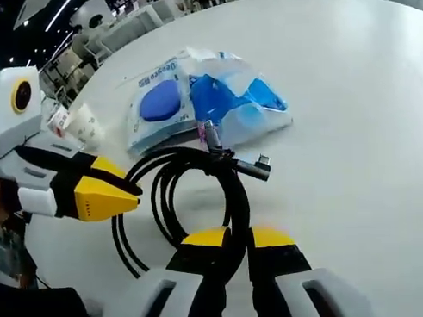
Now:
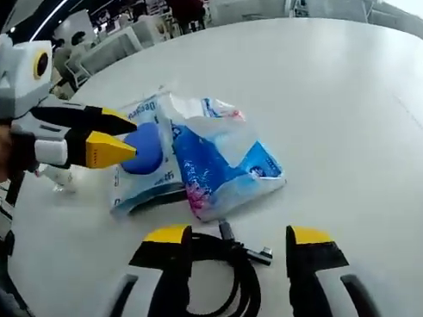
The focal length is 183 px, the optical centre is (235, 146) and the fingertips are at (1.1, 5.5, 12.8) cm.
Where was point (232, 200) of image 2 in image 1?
[238, 132]
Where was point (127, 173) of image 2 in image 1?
[147, 121]
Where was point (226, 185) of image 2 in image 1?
[230, 114]
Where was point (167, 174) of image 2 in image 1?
[182, 116]
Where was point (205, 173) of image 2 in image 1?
[215, 109]
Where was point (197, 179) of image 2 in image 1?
[208, 115]
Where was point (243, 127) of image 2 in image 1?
[250, 68]
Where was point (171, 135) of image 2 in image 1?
[188, 86]
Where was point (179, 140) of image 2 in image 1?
[195, 87]
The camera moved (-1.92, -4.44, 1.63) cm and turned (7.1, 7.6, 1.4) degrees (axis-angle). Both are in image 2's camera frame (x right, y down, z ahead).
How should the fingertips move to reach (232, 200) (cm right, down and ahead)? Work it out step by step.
Same point in image 1: (238, 132)
Lens distortion: small
Without the rotation = (238, 132) rotated by (-7.1, -7.6, -1.4) degrees = (214, 155)
Parallax in y = 155 - 200 = -45 px
Pixels from centre = 155 - 146 = 9 px
Depth = (focal length × move down - pixels from centre × move ahead) / parallax = (183 × (-4.44) - 9 × 1.63) / (-45) = (-812.52 - 14.67) / (-45) = -827.19 / (-45) = 18.4 cm
Right of the camera ≈ -0.3 cm
Down from the camera ≈ 5.6 cm
From the fingertips = (right, down, depth) - fingertips = (-0.3, 5.6, 18.4) - (1.1, 5.5, 12.8) = (-1.4, 0.1, 5.6) cm
Is that point where the fingertips would close? no
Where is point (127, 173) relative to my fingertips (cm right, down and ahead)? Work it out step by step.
Same point in image 1: (147, 121)
Lens distortion: too large to triangulate
Depth by eye ≈ 23.1 cm
Right of the camera ≈ -15.7 cm
Down from the camera ≈ 4.0 cm
From the fingertips = (right, down, depth) - fingertips = (-15.7, 4.0, 23.1) - (1.1, 5.5, 12.8) = (-16.8, -1.5, 10.3) cm
Is that point where the fingertips would close? no
